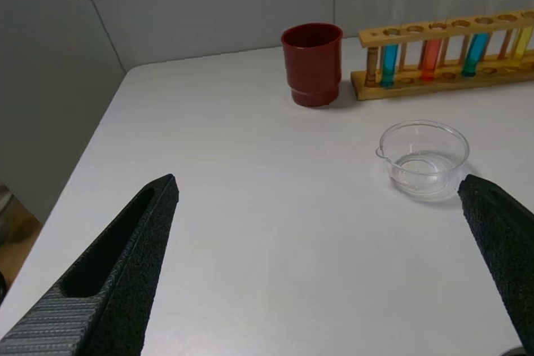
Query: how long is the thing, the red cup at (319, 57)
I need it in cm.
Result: About 11.5 cm.
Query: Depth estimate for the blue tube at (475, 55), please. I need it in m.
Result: 0.488 m from the camera.
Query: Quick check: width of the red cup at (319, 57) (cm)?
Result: About 7.4 cm.
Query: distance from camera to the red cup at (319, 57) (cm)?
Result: Maybe 46.3 cm.
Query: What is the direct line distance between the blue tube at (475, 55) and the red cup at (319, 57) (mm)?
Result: Somewhere around 215 mm.
